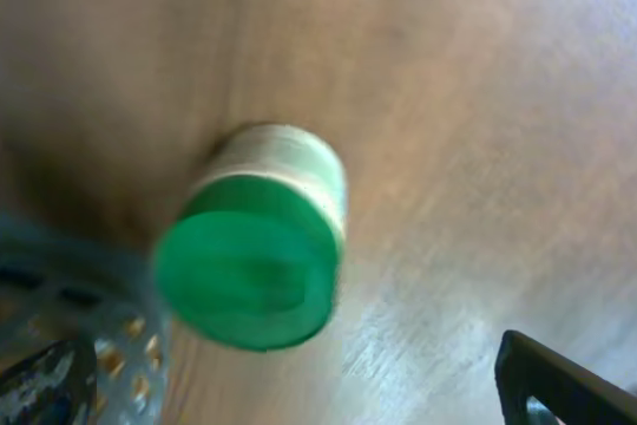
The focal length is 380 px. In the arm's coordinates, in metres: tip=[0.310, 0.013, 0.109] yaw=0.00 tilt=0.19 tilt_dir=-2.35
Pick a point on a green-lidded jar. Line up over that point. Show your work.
Green-lidded jar: pixel (250, 248)
Where the gripper would land: (315, 260)
Gap right in the image ≈ -0.021 m
Gap up in the image ≈ 0.004 m
Image right, in the arm's axes = (cos(yaw), sin(yaw)) = (cos(0.00), sin(0.00)) = (1.000, 0.000)
Image up, in the arm's axes = (-sin(yaw), cos(yaw)) = (0.000, 1.000)
Move = gap right · image right + gap up · image up = -0.021 · (1.000, 0.000) + 0.004 · (0.000, 1.000) = (-0.021, 0.004) m
New position = tip + move = (0.310, 0.013) + (-0.021, 0.004) = (0.289, 0.017) m
Distance to move = √((-0.021)² + 0.004²) = 0.021 m
Lined up before moving (within 0.02 m)? 0.021 ≥ 0.02, so no
